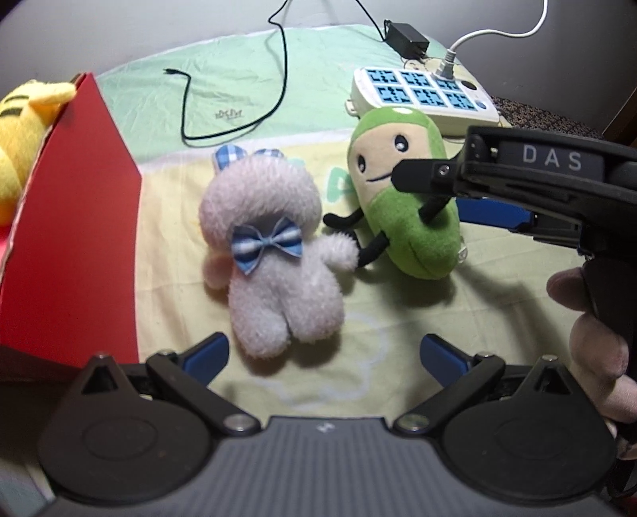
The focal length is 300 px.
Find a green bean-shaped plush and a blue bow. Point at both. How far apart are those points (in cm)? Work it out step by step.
Green bean-shaped plush: pixel (417, 239), depth ≈ 17.4 cm
Blue bow: pixel (251, 247), depth ≈ 15.9 cm
Offset across the image ≈ 9.7 cm
Depth offset = 17.4 - 15.9 = 1.5 cm
Distance = √(offset across the image² + depth offset²) = √(9.7² + 1.5²) = 9.8 cm
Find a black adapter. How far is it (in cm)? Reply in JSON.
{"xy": [410, 38], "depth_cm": 33.3}
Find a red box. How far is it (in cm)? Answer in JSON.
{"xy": [75, 238], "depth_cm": 12.2}
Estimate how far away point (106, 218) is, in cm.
16.4
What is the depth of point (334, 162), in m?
0.256
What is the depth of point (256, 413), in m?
0.167
